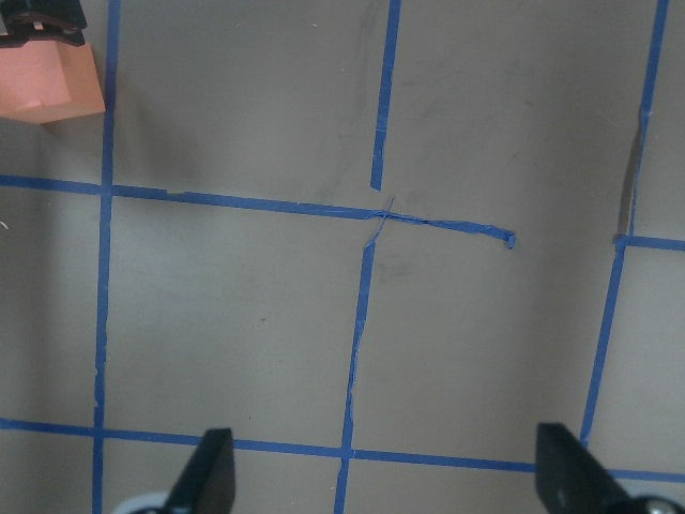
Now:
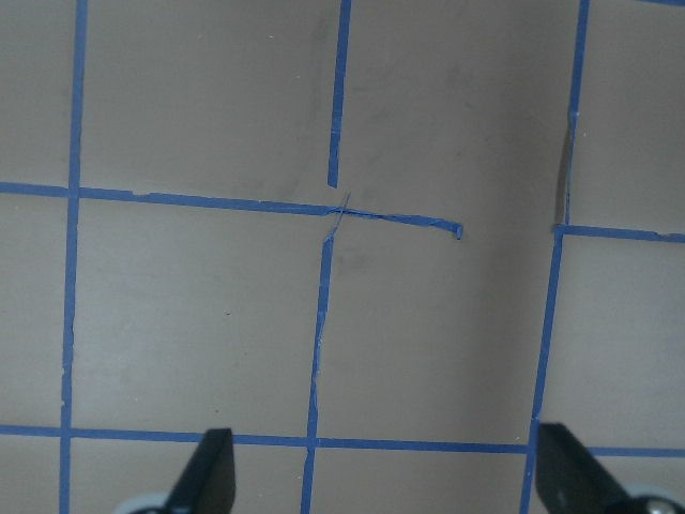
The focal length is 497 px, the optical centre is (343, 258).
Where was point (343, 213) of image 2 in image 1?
[386, 218]
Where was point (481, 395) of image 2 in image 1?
[526, 413]
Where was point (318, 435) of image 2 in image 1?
[353, 446]
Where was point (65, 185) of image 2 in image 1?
[98, 182]
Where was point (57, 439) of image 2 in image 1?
[90, 439]
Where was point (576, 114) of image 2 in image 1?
[648, 113]
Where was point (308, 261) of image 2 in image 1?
[348, 268]
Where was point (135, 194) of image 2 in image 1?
[169, 193]
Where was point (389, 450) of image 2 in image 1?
[426, 464]
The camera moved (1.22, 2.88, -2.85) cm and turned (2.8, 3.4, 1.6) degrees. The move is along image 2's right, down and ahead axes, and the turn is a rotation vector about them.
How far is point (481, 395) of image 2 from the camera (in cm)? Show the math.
In image 1: (526, 413)
Lens distortion: small
Corrected for the turn = (526, 413) rotated by (-2.8, -3.4, -1.6) degrees = (500, 432)
Parallax in y = 432 - 395 = 37 px
Pixels from centre = 432 - 258 = 174 px
Depth = (focal length × move down - pixels from centre × move ahead) / parallax = (497 × 2.88 - 174 × (-2.85)) / 37 = (1431.36 - (-495.9)) / 37 = 1927.26 / 37 = 52.1 cm
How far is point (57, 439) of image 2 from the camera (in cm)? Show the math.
In image 1: (90, 439)
Lens distortion: small
Corrected for the turn = (90, 439) rotated by (-2.8, -3.4, -1.6) degrees = (52, 481)
Parallax in y = 481 - 439 = 42 px
Pixels from centre = 481 - 258 = 223 px
Depth = (focal length × move down - pixels from centre × move ahead) / parallax = (497 × 2.88 - 223 × (-2.85)) / 42 = (1431.36 - (-635.55)) / 42 = 2066.91 / 42 = 49.2 cm
